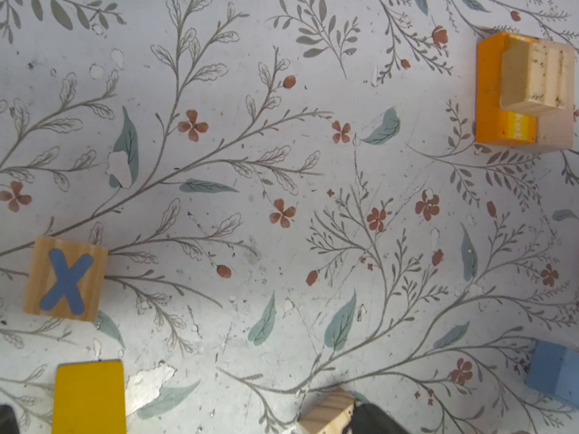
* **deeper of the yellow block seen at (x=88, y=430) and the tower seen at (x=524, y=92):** tower
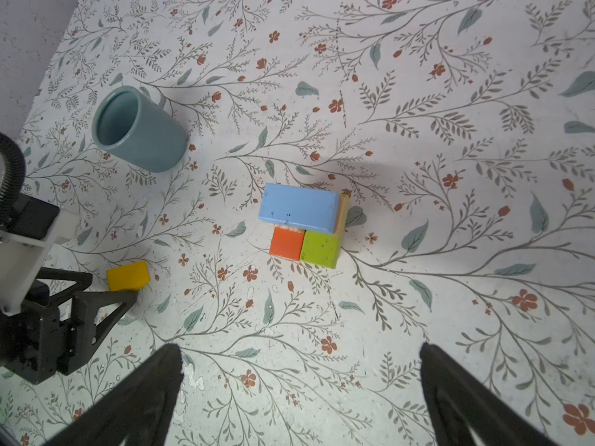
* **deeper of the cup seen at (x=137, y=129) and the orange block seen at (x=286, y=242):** cup
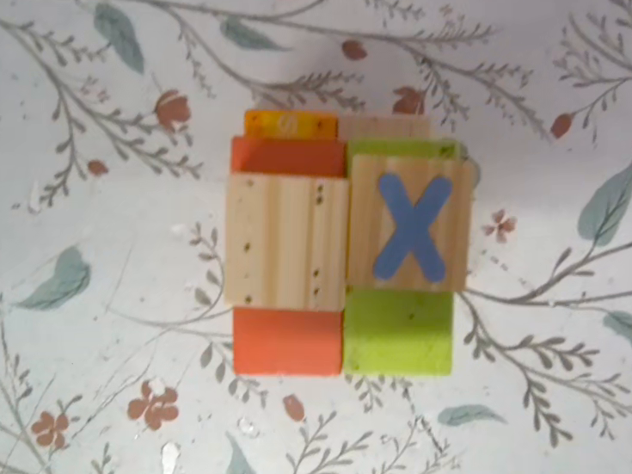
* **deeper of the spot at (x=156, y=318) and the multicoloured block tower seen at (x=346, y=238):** spot at (x=156, y=318)
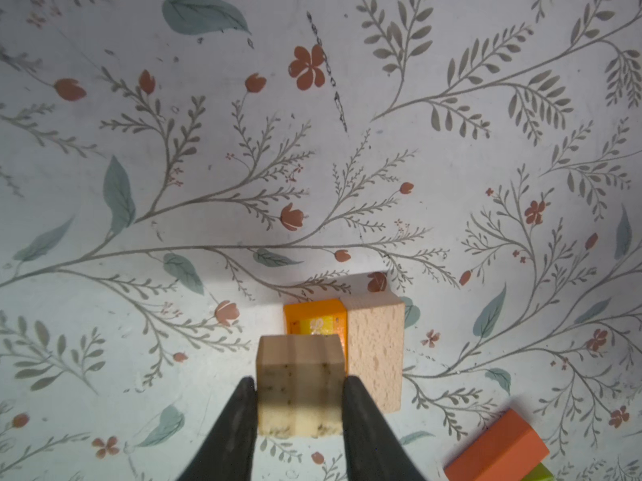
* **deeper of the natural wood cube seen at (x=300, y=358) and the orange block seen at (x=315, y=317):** orange block
